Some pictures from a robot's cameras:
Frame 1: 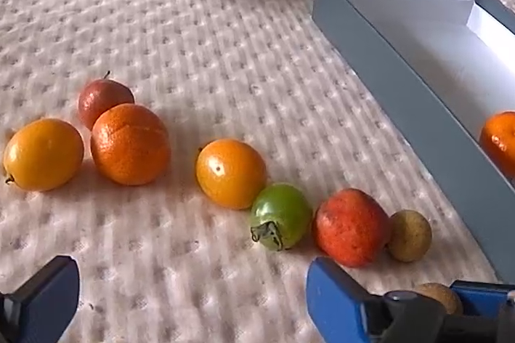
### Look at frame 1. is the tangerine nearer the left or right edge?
left

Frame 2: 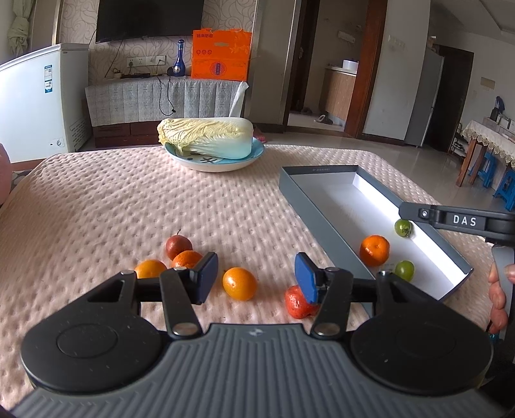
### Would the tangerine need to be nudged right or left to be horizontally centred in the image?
left

